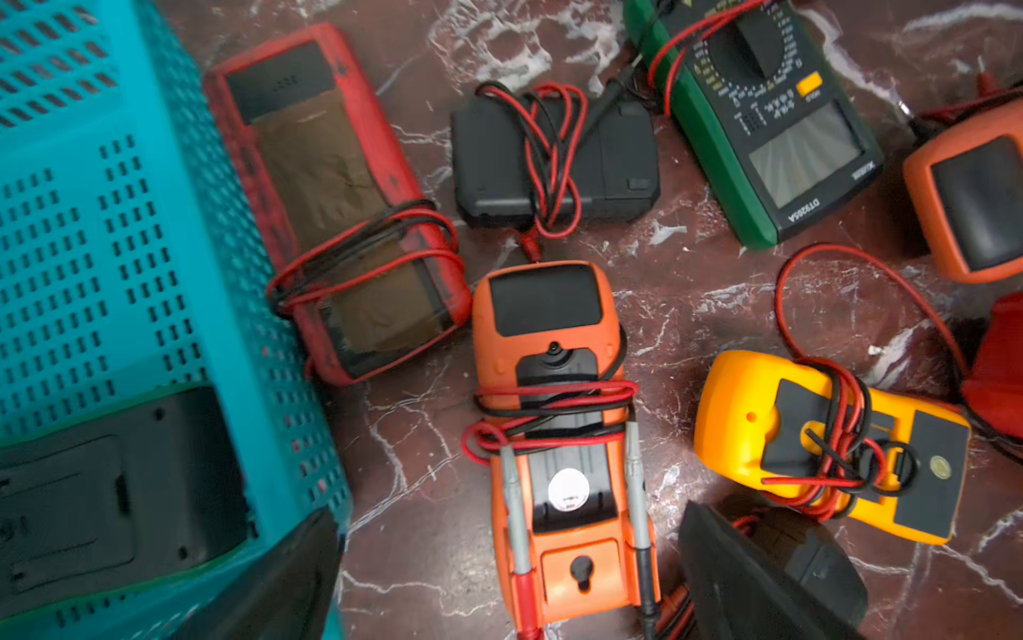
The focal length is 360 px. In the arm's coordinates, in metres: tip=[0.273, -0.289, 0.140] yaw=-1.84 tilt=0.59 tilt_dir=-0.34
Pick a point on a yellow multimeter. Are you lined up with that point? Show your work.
Yellow multimeter: pixel (765, 398)
Where the gripper would land: (503, 451)
Error right in the picture ≈ 0.132 m
Error up in the picture ≈ 0.022 m
Picture right, in the arm's axes = (cos(yaw), sin(yaw)) = (cos(-1.84), sin(-1.84)) = (-0.266, -0.964)
Picture up, in the arm's axes = (-sin(yaw), cos(yaw)) = (0.964, -0.266)
Move = error right × picture right + error up × picture up = 0.132 × (-0.266, -0.964) + 0.022 × (0.964, -0.266) = (-0.014, -0.133) m
Target = tip + move = (0.273, -0.289) + (-0.014, -0.133) = (0.259, -0.422) m
Distance to move = √((-0.014)² + (-0.133)²) = 0.134 m
Lined up (within 0.02 m)? 0.134 ≥ 0.02, so no
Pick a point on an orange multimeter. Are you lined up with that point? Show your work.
Orange multimeter: pixel (573, 529)
Where the gripper would land: (503, 451)
Error right in the picture ≈ 0.034 m
Error up in the picture ≈ -0.038 m
Picture right, in the arm's axes = (cos(yaw), sin(yaw)) = (cos(-1.84), sin(-1.84)) = (-0.266, -0.964)
Picture up, in the arm's axes = (-sin(yaw), cos(yaw)) = (0.964, -0.266)
Move = error right × picture right + error up × picture up = 0.034 × (-0.266, -0.964) + (-0.038) × (0.964, -0.266) = (-0.046, -0.023) m
Target = tip + move = (0.273, -0.289) + (-0.046, -0.023) = (0.227, -0.312) m
Distance to move = √((-0.046)² + (-0.023)²) = 0.051 m
Lined up (within 0.02 m)? 0.051 ≥ 0.02, so no
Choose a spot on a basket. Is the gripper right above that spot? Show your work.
Basket: pixel (136, 270)
Where the gripper would land: (503, 451)
Error right in the picture ≈ -0.229 m
Error up in the picture ≈ 0.097 m
Picture right, in the arm's axes = (cos(yaw), sin(yaw)) = (cos(-1.84), sin(-1.84)) = (-0.266, -0.964)
Picture up, in the arm's axes = (-sin(yaw), cos(yaw)) = (0.964, -0.266)
Move = error right × picture right + error up × picture up = -0.229 × (-0.266, -0.964) + 0.097 × (0.964, -0.266) = (0.154, 0.195) m
Target = tip + move = (0.273, -0.289) + (0.154, 0.195) = (0.427, -0.094) m
Distance to move = √(0.154² + 0.195²) = 0.248 m
Lined up (within 0.02 m)? 0.248 ≥ 0.02, so no
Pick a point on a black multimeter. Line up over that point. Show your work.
Black multimeter: pixel (783, 143)
Where the gripper would land: (503, 451)
Error right in the picture ≈ 0.162 m
Error up in the picture ≈ 0.157 m
Picture right, in the arm's axes = (cos(yaw), sin(yaw)) = (cos(-1.84), sin(-1.84)) = (-0.266, -0.964)
Picture up, in the arm's axes = (-sin(yaw), cos(yaw)) = (0.964, -0.266)
Move = error right × picture right + error up × picture up = 0.162 × (-0.266, -0.964) + 0.157 × (0.964, -0.266) = (0.108, -0.198) m
Target = tip + move = (0.273, -0.289) + (0.108, -0.198) = (0.381, -0.487) m
Distance to move = √(0.108² + (-0.198)²) = 0.226 m
Already lined up (within 0.02 m)? 0.226 ≥ 0.02, so no
